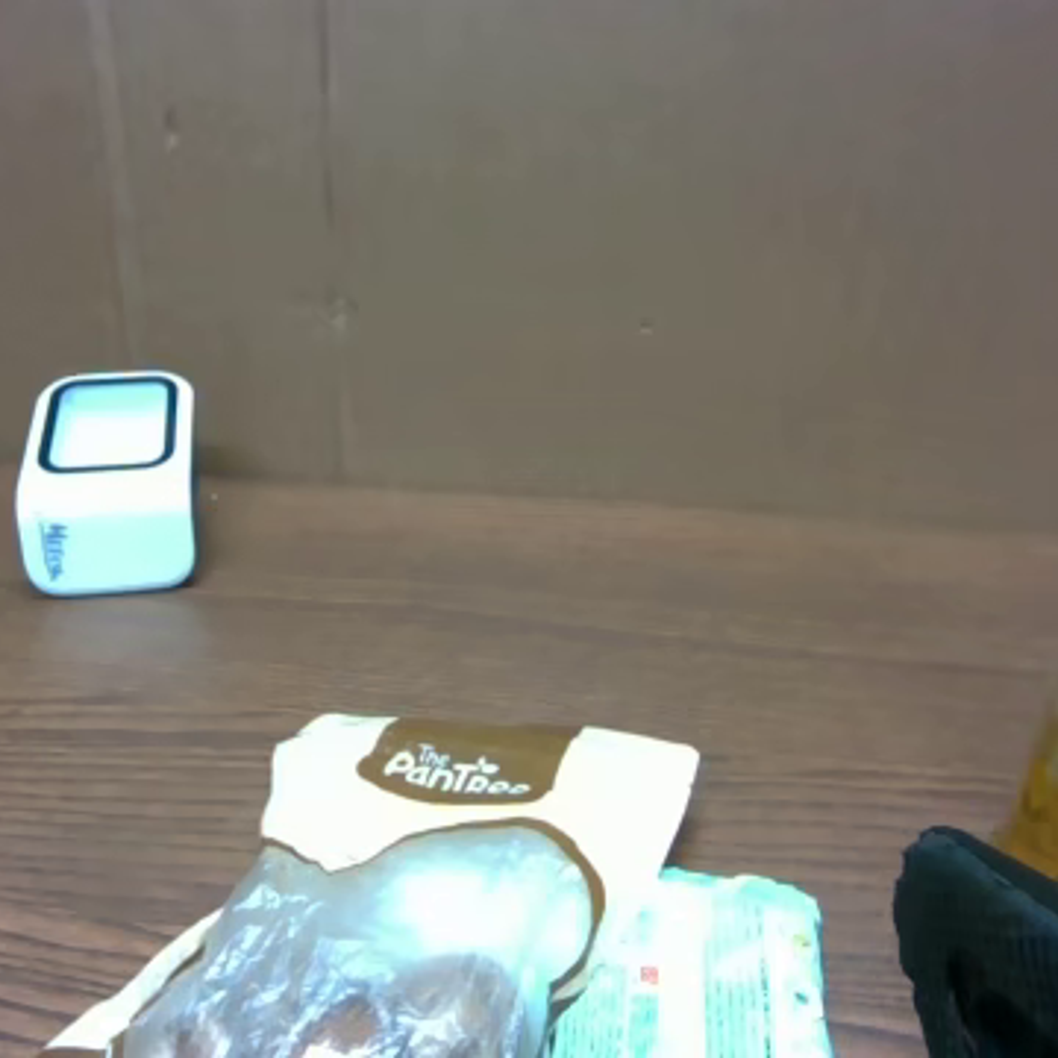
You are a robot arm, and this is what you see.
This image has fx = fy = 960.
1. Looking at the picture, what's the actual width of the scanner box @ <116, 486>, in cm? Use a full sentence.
The breadth of the scanner box @ <116, 486> is about 9.2 cm.
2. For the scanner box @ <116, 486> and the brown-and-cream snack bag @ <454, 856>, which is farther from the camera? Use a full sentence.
Of the two, the scanner box @ <116, 486> and the brown-and-cream snack bag @ <454, 856>, the farther is the scanner box.
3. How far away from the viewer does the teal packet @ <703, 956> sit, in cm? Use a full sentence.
As far as I can tell, the teal packet @ <703, 956> is 27.4 cm from the camera.
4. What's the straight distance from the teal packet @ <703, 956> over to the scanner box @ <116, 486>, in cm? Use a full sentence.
The direct distance between the teal packet @ <703, 956> and the scanner box @ <116, 486> works out to 36.4 cm.
